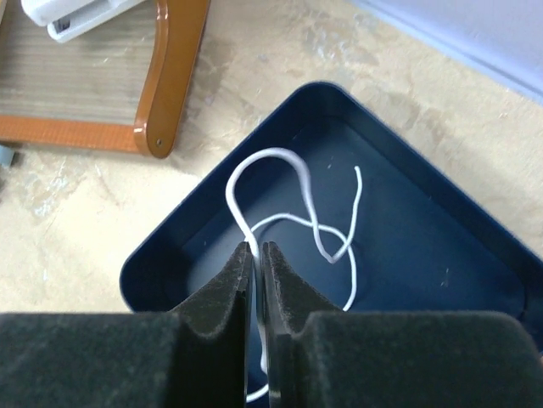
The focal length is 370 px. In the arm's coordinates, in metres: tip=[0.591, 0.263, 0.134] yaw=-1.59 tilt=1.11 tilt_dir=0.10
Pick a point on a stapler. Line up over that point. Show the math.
Stapler: at (69, 17)
Spot straight below the gripper: (297, 263)
Offset right in the image ≈ -0.174 m
Offset up in the image ≈ 0.197 m
Image right, in the arm's axes = (cos(yaw), sin(yaw)) = (cos(-1.59), sin(-1.59)) = (-0.019, -1.000)
Image up, in the arm's axes = (-sin(yaw), cos(yaw)) = (1.000, -0.019)
Move = offset right × image right + offset up × image up = -0.174 × (-0.019, -1.000) + 0.197 × (1.000, -0.019) = (0.200, 0.170) m
Goal = tip + move = (0.591, 0.263) + (0.200, 0.170) = (0.791, 0.433) m
Length of the move = √(0.200² + 0.170²) = 0.262 m
Lined up before moving (within 0.02 m)? 0.262 ≥ 0.02, so no
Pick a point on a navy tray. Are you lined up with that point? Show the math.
Navy tray: at (442, 261)
Spot straight below the gripper: (297, 263)
Offset right in the image ≈ 0.094 m
Offset up in the image ≈ -0.001 m
Image right, in the arm's axes = (cos(yaw), sin(yaw)) = (cos(-1.59), sin(-1.59)) = (-0.019, -1.000)
Image up, in the arm's axes = (-sin(yaw), cos(yaw)) = (1.000, -0.019)
Move = offset right × image right + offset up × image up = 0.094 × (-0.019, -1.000) + (-0.001) × (1.000, -0.019) = (-0.003, -0.094) m
Goal = tip + move = (0.591, 0.263) + (-0.003, -0.094) = (0.588, 0.169) m
Length of the move = √((-0.003)² + (-0.094)²) = 0.094 m
Lined up (within 0.02 m)? 0.094 ≥ 0.02, so no
